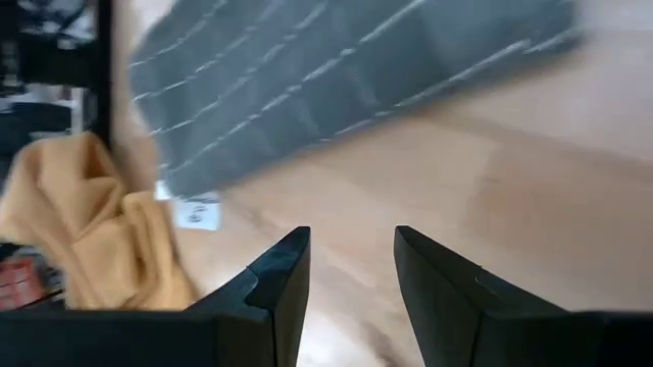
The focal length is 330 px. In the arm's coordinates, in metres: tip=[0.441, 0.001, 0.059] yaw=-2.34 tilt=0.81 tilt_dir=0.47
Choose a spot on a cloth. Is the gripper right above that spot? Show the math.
Cloth: at (96, 227)
Where the gripper would land: (440, 210)
Error right in the image ≈ -0.342 m
Error up in the image ≈ -0.060 m
Image right, in the arm's axes = (cos(yaw), sin(yaw)) = (cos(-2.34), sin(-2.34)) = (-0.696, -0.718)
Image up, in the arm's axes = (-sin(yaw), cos(yaw)) = (0.718, -0.696)
Move = error right · image right + error up · image up = -0.342 · (-0.696, -0.718) + (-0.060) · (0.718, -0.696) = (0.195, 0.287) m
New position = tip + move = (0.441, 0.001) + (0.195, 0.287) = (0.636, 0.288) m
Distance to move = √(0.195² + 0.287²) = 0.347 m
Lined up (within 0.02 m)? 0.347 ≥ 0.02, so no
